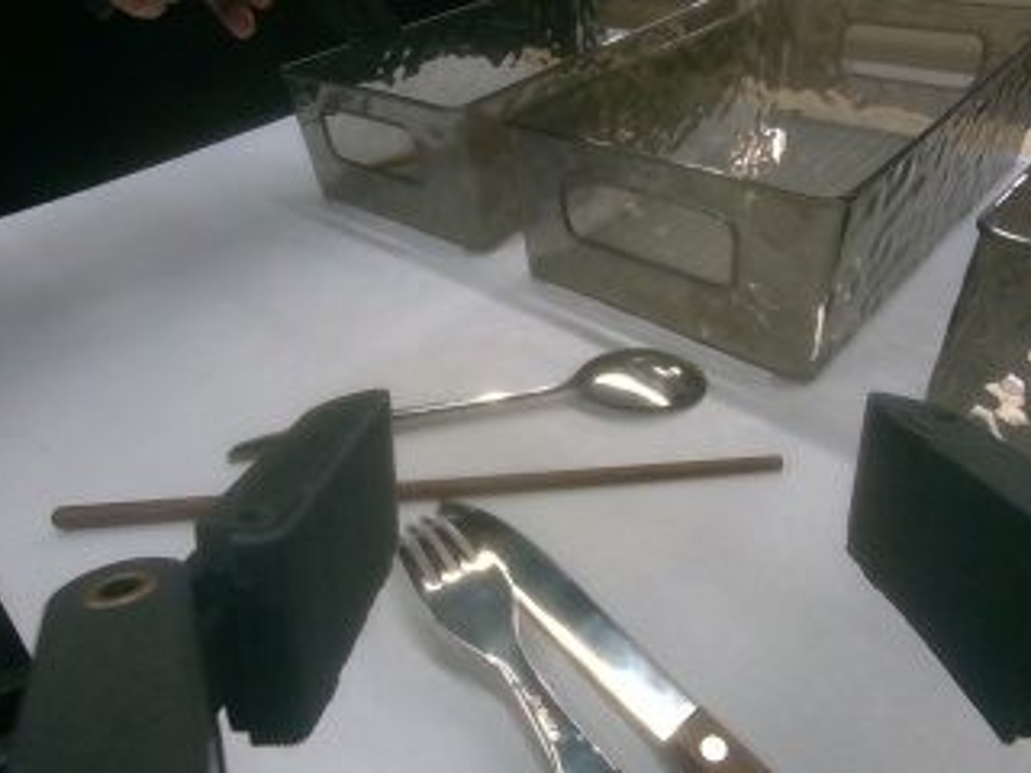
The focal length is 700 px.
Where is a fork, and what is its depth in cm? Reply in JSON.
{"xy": [462, 587], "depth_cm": 19.5}
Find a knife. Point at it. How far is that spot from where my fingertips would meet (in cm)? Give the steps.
Where the fingertips would meet: at (614, 440), depth ≈ 11.2 cm
Knife: at (578, 623), depth ≈ 19.7 cm
Forward = object depth - fingertip depth = 19.7 - 11.2 = 8.5 cm
Right of the fingertips ≈ -0.3 cm
Down from the fingertips ≈ 5.8 cm
Total distance = √(forward² + right² + down²) = √(8.5² + (-0.3)² + 5.8²) = 10.3 cm
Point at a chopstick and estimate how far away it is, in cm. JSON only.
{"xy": [146, 510], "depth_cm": 24.7}
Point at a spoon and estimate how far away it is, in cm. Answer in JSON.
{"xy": [633, 378], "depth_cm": 28.1}
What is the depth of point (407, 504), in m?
0.24
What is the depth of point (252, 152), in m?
0.51
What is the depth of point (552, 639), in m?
0.20
